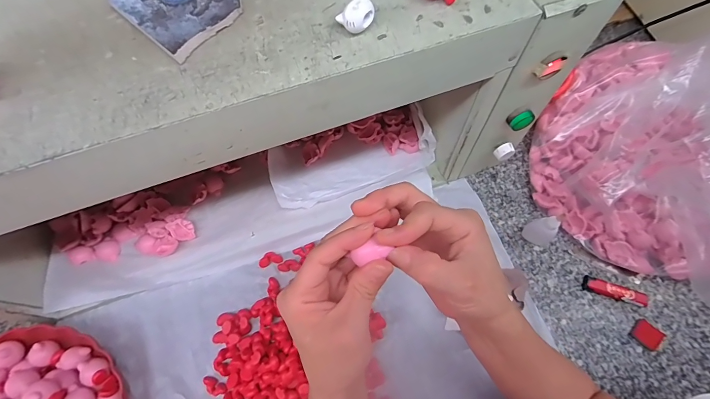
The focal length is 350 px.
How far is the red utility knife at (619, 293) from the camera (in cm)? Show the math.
Edge pixels: (582, 281), (648, 302)
Actual span parallel to the image plane ~ 9.1 cm
Span in the image = sqrt((648 - 582)**2 + (302 - 281)**2) = 69 px
Distance from the camera = focal length * actual span / span in the image = 350 * 9.1 / 69 = 46.2 cm
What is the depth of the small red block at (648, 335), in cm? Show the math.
Edge pixels: (633, 325), (661, 345)
Actual span parallel to the image plane ~ 4.3 cm
Span in the image = sqrt((661 - 633)**2 + (345 - 325)**2) = 34 px
Distance from the camera = focal length * actual span / span in the image = 350 * 4.3 / 34 = 44.3 cm
